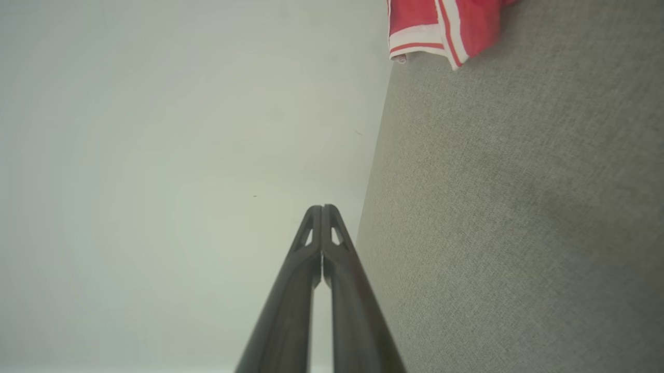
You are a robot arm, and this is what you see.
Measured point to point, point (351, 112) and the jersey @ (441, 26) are 374 millimeters apart.
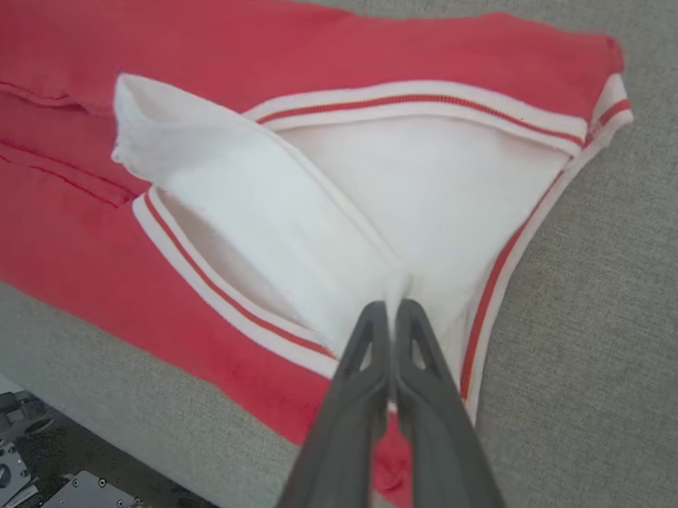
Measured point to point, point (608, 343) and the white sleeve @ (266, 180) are 136 millimeters apart.
